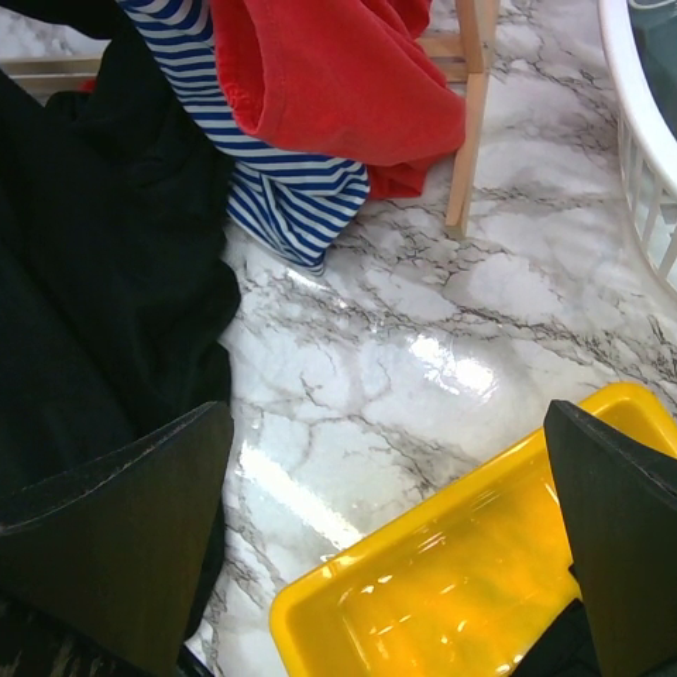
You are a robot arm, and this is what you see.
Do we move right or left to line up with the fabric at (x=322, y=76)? left
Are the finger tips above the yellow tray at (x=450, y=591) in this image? yes
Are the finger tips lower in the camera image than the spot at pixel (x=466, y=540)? no
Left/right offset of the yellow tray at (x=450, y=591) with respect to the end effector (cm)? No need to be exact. right 3 cm
